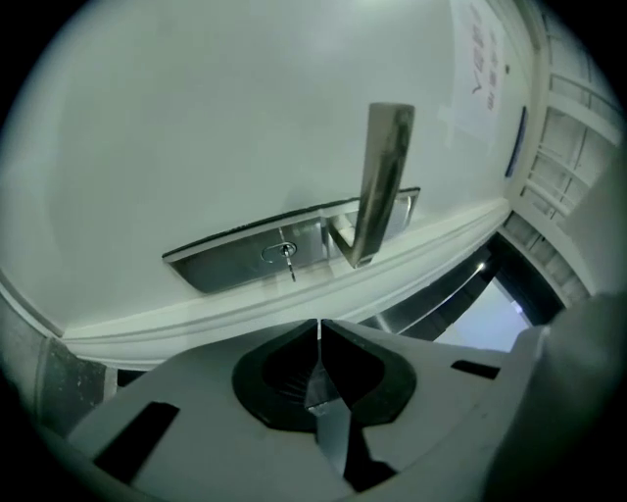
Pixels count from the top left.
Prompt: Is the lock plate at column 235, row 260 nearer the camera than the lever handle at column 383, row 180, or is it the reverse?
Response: The lever handle.

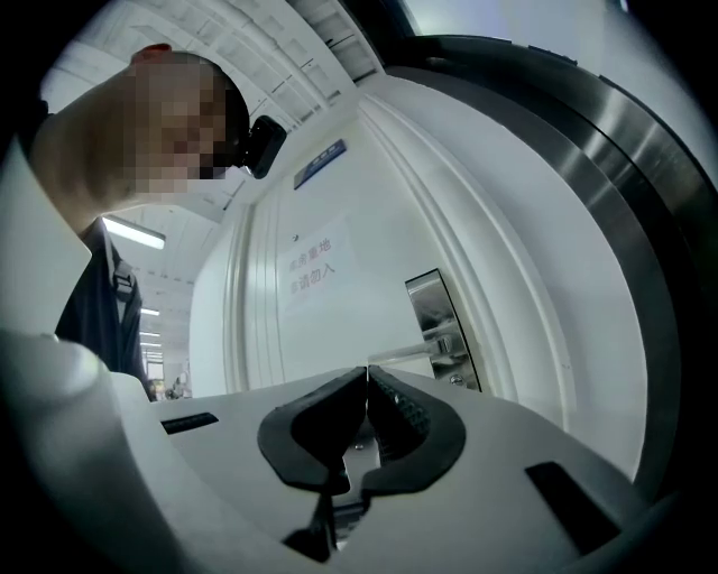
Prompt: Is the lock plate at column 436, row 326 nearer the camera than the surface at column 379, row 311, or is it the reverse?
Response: The lock plate at column 436, row 326.

